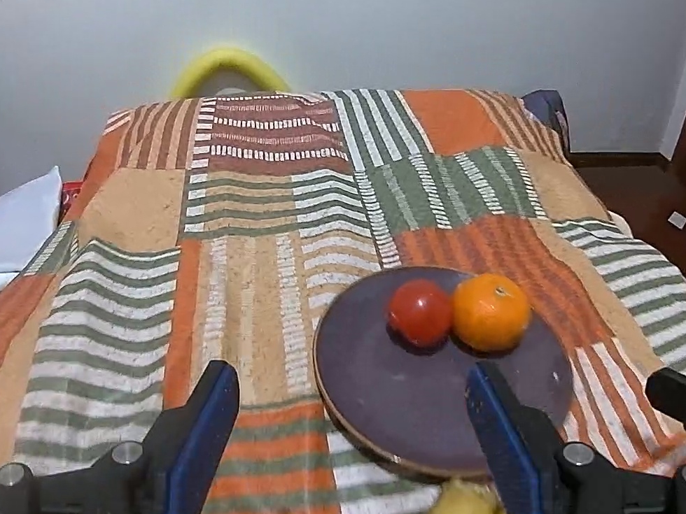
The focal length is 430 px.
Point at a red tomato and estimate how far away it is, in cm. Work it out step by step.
Position in the image: (420, 311)
Opposite edges: (418, 279), (418, 349)
Apparent size = 349 − 279 = 70 px
Real size ≈ 5.1 cm
Distance from the camera = focal length × real size ÷ apparent size = 430 × 5.1 ÷ 70 = 31.3 cm
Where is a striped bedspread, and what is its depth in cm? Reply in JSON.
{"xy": [248, 262], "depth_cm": 39.5}
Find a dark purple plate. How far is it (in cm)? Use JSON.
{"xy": [409, 408], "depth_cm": 27.7}
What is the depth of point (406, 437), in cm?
25.4
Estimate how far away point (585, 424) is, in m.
0.271
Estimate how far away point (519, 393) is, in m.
0.292
